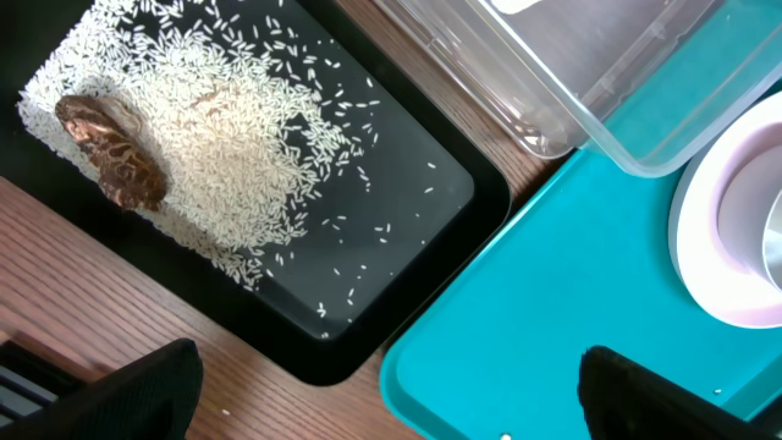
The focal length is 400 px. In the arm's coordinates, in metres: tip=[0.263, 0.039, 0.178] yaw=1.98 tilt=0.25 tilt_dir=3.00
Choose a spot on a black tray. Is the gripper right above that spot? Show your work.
Black tray: at (354, 340)
Where the gripper would land: (355, 204)
Error right in the image: about -0.001 m
Error up in the image: about -0.101 m
Image right, in the arm's axes = (cos(yaw), sin(yaw)) = (cos(1.98), sin(1.98)) = (-0.398, 0.917)
Image up, in the arm's axes = (-sin(yaw), cos(yaw)) = (-0.917, -0.398)
Move = error right * image right + error up * image up = -0.001 * (-0.398, 0.917) + (-0.101) * (-0.917, -0.398) = (0.093, 0.039) m
Target = tip + move = (0.263, 0.039) + (0.093, 0.039) = (0.356, 0.078) m
Length of the move = sqrt(0.093^2 + 0.039^2) = 0.101 m
Lined up (within 0.02 m)? 0.101 >= 0.02, so no
